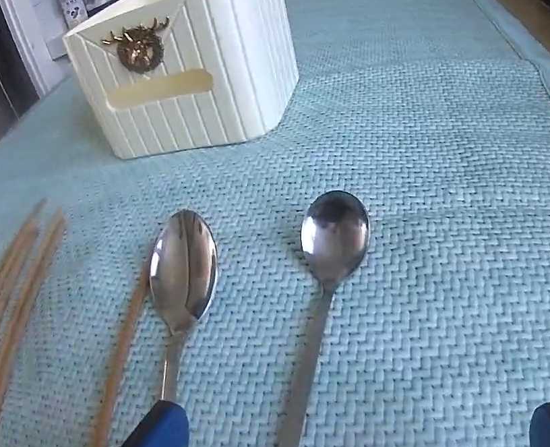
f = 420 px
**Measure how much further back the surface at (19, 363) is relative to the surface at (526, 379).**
77 millimetres.

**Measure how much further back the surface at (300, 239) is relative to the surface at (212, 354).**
39 millimetres.

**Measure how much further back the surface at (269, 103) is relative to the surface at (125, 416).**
134 millimetres.

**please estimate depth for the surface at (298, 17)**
556 millimetres.

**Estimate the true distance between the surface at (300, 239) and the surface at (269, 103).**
130 millimetres.

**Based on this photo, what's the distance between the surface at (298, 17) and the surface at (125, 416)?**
554 millimetres.

